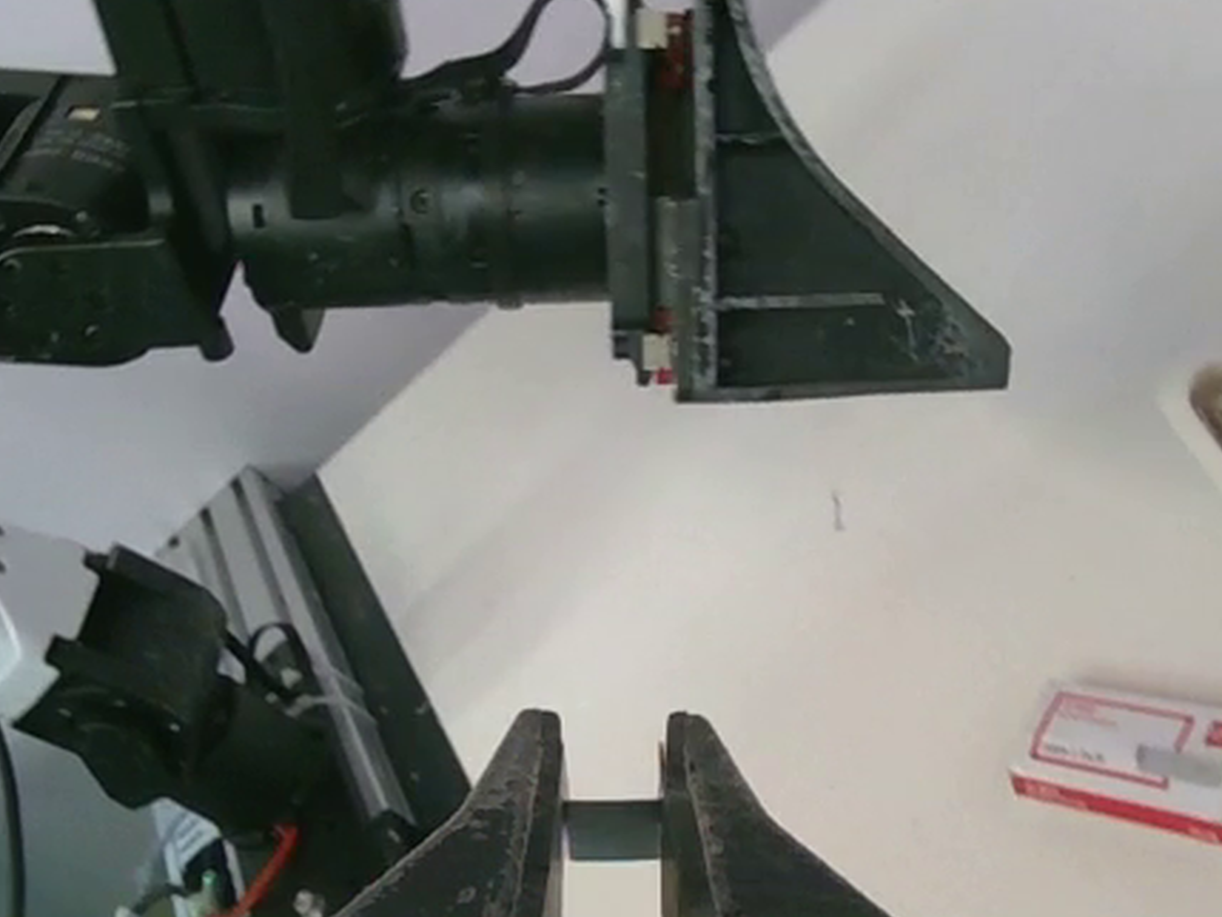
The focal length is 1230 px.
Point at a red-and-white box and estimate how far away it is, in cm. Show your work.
Location: (1146, 758)
Endpoints: (1125, 818), (1154, 696)
Span in pixels = sqrt((1154 - 1125)^2 + (818 - 696)^2) = 125 px
Actual span: about 3.9 cm
Distance from the camera = focal length * actual span / span in pixels = 1230 * 3.9 / 125 = 38.4 cm
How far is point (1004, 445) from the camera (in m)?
0.482
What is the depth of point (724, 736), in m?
0.480
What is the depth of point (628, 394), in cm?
64.2
